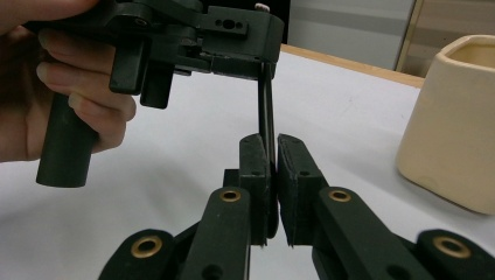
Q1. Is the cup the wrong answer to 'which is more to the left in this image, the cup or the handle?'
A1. Yes

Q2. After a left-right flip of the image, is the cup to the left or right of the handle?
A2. Left

